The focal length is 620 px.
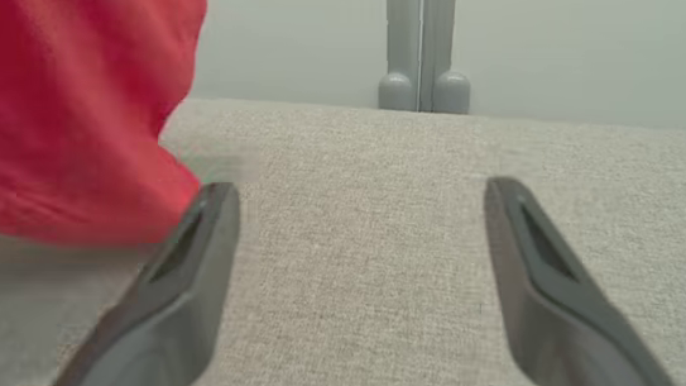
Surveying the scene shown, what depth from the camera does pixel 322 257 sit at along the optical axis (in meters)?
0.26

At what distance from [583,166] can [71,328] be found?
246 millimetres

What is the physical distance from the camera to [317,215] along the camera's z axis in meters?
0.28

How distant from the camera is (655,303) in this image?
0.775 ft

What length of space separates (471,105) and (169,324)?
0.59 meters

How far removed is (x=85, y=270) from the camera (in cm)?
25.4

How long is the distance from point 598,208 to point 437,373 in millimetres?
125

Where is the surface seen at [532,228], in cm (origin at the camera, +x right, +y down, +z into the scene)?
(2.9, 0.5, 9.7)

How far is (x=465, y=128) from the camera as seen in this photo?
35.2 centimetres

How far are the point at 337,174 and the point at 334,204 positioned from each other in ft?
0.09

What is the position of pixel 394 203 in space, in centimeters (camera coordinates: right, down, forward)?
(2.4, 0.4, 29.0)

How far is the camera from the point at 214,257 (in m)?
0.10

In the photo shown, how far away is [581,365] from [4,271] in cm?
24.7

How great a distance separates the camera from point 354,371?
0.695 ft

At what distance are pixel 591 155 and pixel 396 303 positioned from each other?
0.506 feet

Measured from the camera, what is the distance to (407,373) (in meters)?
0.21

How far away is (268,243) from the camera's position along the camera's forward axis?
26.5 cm

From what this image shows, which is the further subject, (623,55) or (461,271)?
(623,55)

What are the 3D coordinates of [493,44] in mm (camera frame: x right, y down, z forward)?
(149, -146, 606)

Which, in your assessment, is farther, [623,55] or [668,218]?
[623,55]
